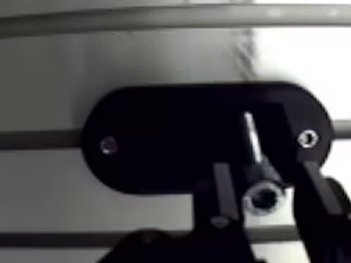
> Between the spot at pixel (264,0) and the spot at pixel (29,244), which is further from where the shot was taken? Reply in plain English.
The spot at pixel (29,244) lies farther out.
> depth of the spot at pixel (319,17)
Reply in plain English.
0.215m or so.
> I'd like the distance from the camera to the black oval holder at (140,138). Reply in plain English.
0.214m from the camera.
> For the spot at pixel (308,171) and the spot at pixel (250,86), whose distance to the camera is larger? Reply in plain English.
The spot at pixel (250,86) lies farther out.
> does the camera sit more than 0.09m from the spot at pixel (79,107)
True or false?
true
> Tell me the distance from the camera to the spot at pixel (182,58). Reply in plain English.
0.216m or so.
